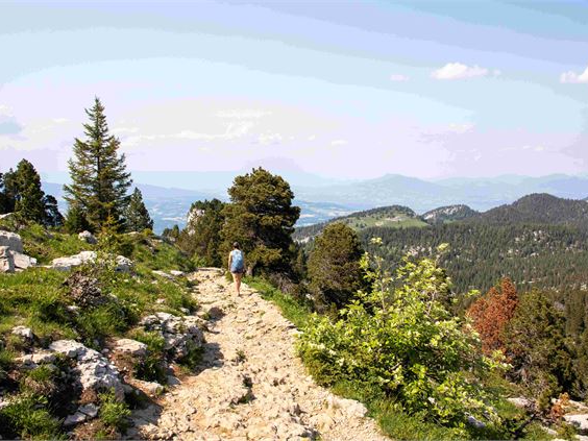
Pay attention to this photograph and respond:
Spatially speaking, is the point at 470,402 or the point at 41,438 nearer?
the point at 41,438

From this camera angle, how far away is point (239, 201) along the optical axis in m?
44.5

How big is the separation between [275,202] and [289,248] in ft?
17.6

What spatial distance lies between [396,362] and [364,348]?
3.32 feet

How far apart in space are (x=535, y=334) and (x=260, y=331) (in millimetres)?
50376

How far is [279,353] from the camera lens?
589 inches

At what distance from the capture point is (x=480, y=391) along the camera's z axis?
1110cm

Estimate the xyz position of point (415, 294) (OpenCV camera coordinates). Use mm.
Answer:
(3611, 2204, 11868)

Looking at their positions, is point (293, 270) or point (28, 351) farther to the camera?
point (293, 270)

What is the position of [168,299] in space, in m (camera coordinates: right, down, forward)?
(-5.35, 3.38, 17.05)

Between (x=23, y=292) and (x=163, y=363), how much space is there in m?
4.32

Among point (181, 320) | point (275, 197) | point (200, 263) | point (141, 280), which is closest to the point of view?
point (181, 320)

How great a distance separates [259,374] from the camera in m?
13.2

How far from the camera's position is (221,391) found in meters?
11.5

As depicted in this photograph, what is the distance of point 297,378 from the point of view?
13.2 m

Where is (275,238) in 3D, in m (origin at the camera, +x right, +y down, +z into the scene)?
(-1.99, 1.95, 43.70)

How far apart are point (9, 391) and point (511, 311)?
7430cm

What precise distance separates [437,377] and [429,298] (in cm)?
241

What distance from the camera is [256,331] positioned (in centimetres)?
1685

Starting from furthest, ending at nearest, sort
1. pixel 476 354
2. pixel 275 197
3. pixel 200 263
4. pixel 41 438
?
pixel 275 197 → pixel 200 263 → pixel 476 354 → pixel 41 438

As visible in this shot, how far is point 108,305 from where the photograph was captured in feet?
41.4

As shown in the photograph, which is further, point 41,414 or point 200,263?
point 200,263

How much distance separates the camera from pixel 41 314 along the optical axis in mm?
10401
